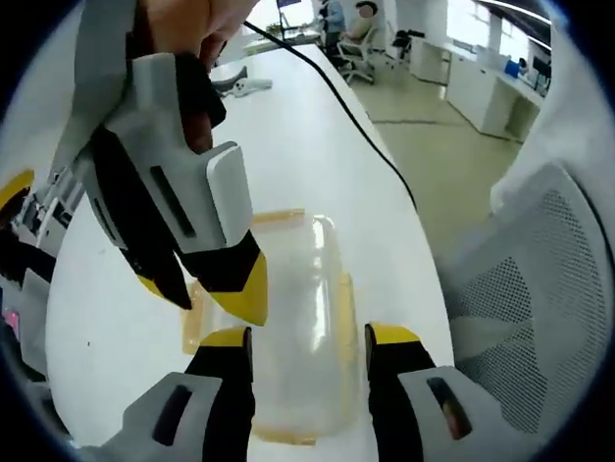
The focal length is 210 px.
Q: i need the depth for the white table at (286, 130)
a) 8 inches
b) 26 inches
c) 15 inches
A: c) 15 inches
Q: i need the depth for the spot at (362, 67)
a) 422 inches
b) 44 inches
c) 198 inches
d) 93 inches
A: d) 93 inches
Q: i need the depth for the spot at (374, 77)
a) 162 inches
b) 53 inches
c) 92 inches
d) 284 inches
A: c) 92 inches
Q: i need the depth for the spot at (374, 258)
a) 4 inches
b) 9 inches
A: b) 9 inches
Q: i need the depth for the spot at (425, 177)
a) 50 inches
b) 30 inches
A: a) 50 inches
